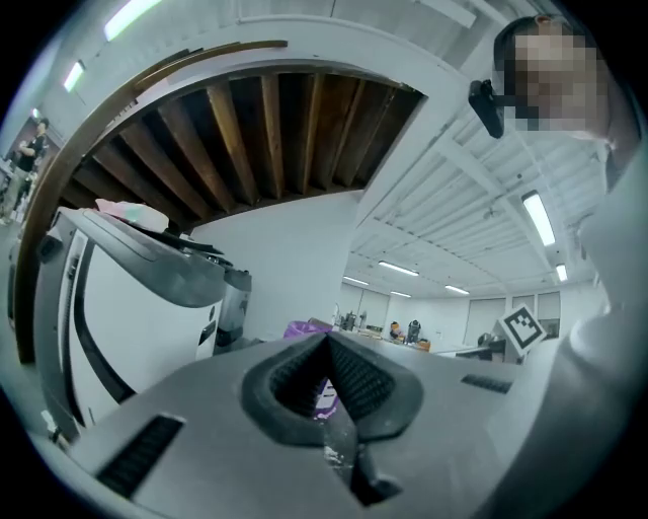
> Say whether the surface at column 437, row 330 sits closer to the lens than the surface at column 306, row 226 does.
No.
> Say whether the surface at column 420, row 266 sits closer to the lens than the surface at column 214, row 165 does.
No.
> Say whether the surface at column 418, row 219 sits closer to the lens than the surface at column 402, row 317 does.
Yes.
